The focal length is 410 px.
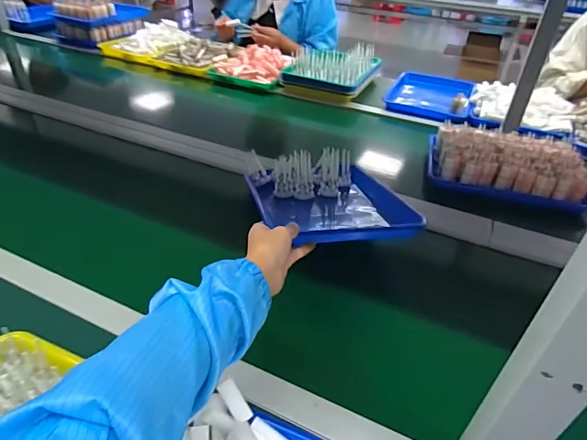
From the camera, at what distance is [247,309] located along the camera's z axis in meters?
0.389

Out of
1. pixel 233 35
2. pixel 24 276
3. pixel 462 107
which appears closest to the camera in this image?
pixel 24 276

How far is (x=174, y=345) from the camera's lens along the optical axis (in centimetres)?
31.5

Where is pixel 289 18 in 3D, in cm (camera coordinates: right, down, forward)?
(-1.4, -73.5, 148.2)

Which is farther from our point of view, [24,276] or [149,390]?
[24,276]

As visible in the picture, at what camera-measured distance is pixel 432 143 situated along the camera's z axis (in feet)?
3.134

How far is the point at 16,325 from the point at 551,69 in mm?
1793

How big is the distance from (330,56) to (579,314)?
3.714 ft

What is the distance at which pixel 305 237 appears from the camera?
0.590 m

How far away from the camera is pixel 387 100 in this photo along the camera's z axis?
3.852 feet

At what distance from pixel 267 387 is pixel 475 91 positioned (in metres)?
1.095

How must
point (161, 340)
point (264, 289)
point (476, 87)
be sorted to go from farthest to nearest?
point (476, 87)
point (264, 289)
point (161, 340)

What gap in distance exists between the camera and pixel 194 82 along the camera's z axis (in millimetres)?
1331

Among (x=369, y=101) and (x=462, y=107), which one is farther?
(x=369, y=101)

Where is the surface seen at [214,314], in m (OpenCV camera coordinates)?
(-0.071, 0.085, 0.366)

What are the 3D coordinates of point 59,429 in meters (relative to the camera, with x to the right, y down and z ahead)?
(-0.136, 0.122, 0.237)

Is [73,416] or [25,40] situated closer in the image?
[73,416]

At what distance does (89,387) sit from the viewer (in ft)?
0.824

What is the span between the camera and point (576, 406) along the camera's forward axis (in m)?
0.272

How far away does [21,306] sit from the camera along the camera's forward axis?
1120 mm

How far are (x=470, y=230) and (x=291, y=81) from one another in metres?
0.710

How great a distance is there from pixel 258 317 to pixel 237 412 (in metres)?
0.099

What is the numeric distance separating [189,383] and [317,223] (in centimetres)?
51.5
